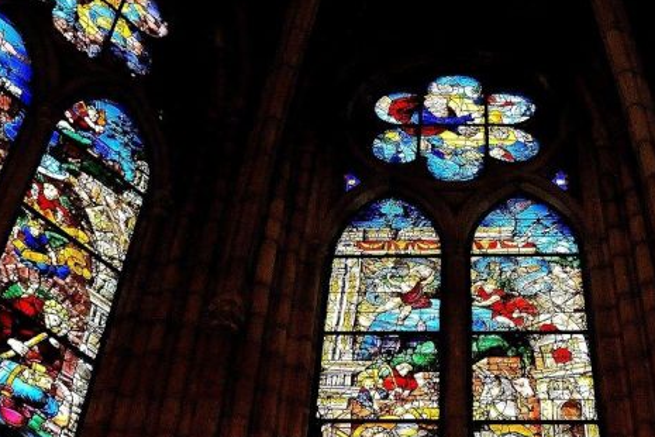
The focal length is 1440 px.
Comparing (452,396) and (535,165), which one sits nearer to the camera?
(452,396)

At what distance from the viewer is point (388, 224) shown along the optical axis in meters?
11.8

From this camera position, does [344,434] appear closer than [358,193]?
Yes

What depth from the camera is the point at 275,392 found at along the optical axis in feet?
32.3

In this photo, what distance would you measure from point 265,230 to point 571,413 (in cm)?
264

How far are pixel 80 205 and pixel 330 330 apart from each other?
2.04m

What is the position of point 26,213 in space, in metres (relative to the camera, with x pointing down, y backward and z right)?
(-0.03, -10.19, -2.08)

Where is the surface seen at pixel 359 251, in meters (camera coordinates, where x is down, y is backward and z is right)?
(0.27, -11.58, 0.26)

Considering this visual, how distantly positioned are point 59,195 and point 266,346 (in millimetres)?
1884

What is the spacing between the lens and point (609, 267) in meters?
10.8

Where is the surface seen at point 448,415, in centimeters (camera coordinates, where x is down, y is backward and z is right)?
(135, -984, 83)

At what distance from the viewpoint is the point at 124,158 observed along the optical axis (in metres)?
11.3

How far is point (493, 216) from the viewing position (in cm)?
1183

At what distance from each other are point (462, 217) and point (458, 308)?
1163 mm

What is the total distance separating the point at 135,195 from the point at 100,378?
1915 mm

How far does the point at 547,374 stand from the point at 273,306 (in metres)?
2.02

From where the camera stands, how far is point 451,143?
1257 cm

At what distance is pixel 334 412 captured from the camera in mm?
10105

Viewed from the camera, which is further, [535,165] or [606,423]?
[535,165]

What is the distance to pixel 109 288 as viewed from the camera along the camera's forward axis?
10431 millimetres

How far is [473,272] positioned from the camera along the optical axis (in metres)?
11.2
